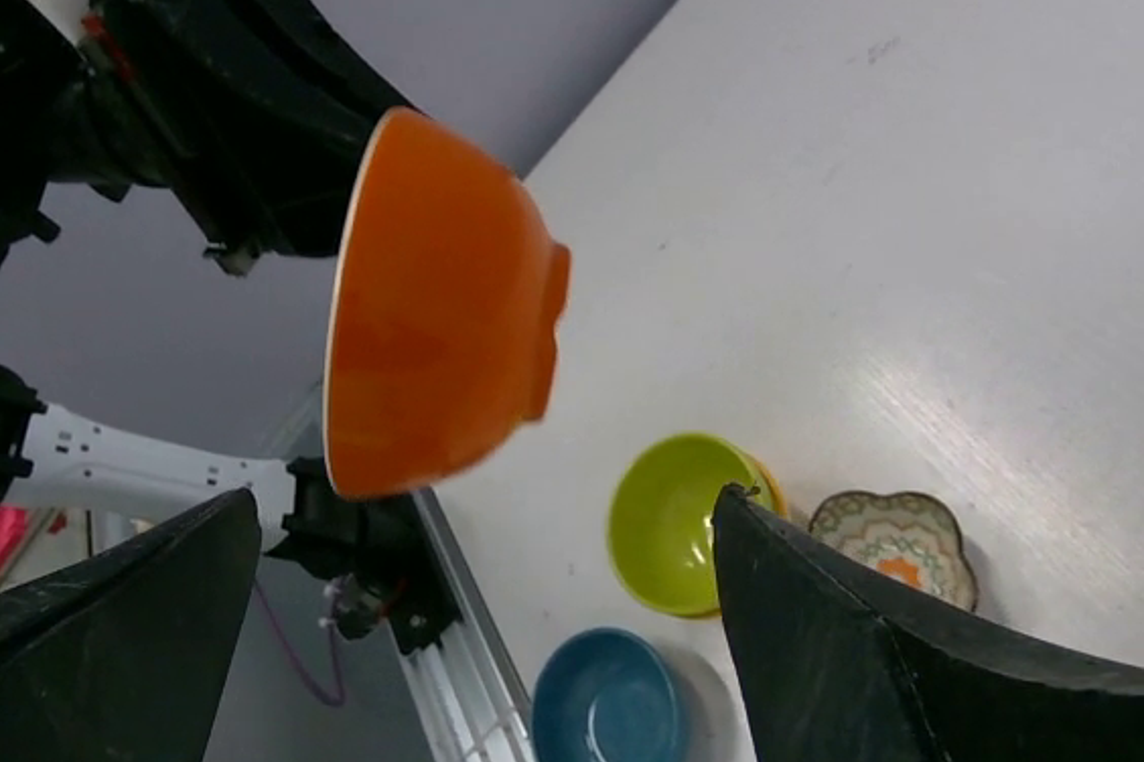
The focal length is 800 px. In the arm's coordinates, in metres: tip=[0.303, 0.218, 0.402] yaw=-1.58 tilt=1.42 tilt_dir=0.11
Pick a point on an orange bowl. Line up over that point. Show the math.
Orange bowl: at (451, 270)
Spot straight below the gripper: (991, 724)
Offset right in the picture ≈ -0.019 m
Offset up in the picture ≈ 0.070 m
Picture right, in the arm's axes = (cos(yaw), sin(yaw)) = (cos(-1.58), sin(-1.58)) = (-0.009, -1.000)
Picture up, in the arm's axes = (-sin(yaw), cos(yaw)) = (1.000, -0.009)
Move = offset right · picture right + offset up · picture up = -0.019 · (-0.009, -1.000) + 0.070 · (1.000, -0.009) = (0.070, 0.018) m
Target = tip + move = (0.303, 0.218) + (0.070, 0.018) = (0.373, 0.236) m
Distance to move = √(0.070² + 0.018²) = 0.072 m
Lined up already (within 0.02 m)? 0.072 ≥ 0.02, so no
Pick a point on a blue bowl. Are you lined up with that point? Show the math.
Blue bowl: at (609, 722)
Spot straight below the gripper: (991, 724)
Offset right in the picture ≈ -0.232 m
Offset up in the picture ≈ 0.021 m
Picture right, in the arm's axes = (cos(yaw), sin(yaw)) = (cos(-1.58), sin(-1.58)) = (-0.009, -1.000)
Picture up, in the arm's axes = (-sin(yaw), cos(yaw)) = (1.000, -0.009)
Move = offset right · picture right + offset up · picture up = -0.232 · (-0.009, -1.000) + 0.021 · (1.000, -0.009) = (0.023, 0.232) m
Target = tip + move = (0.303, 0.218) + (0.023, 0.232) = (0.326, 0.450) m
Distance to move = √(0.023² + 0.232²) = 0.233 m
Lined up (within 0.02 m)? 0.233 ≥ 0.02, so no
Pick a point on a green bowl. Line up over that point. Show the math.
Green bowl: at (664, 503)
Spot straight below the gripper: (991, 724)
Offset right in the picture ≈ -0.148 m
Offset up in the picture ≈ 0.146 m
Picture right, in the arm's axes = (cos(yaw), sin(yaw)) = (cos(-1.58), sin(-1.58)) = (-0.009, -1.000)
Picture up, in the arm's axes = (-sin(yaw), cos(yaw)) = (1.000, -0.009)
Move = offset right · picture right + offset up · picture up = -0.148 · (-0.009, -1.000) + 0.146 · (1.000, -0.009) = (0.147, 0.147) m
Target = tip + move = (0.303, 0.218) + (0.147, 0.147) = (0.450, 0.365) m
Distance to move = √(0.147² + 0.147²) = 0.208 m
Lined up already (within 0.02 m)? 0.208 ≥ 0.02, so no
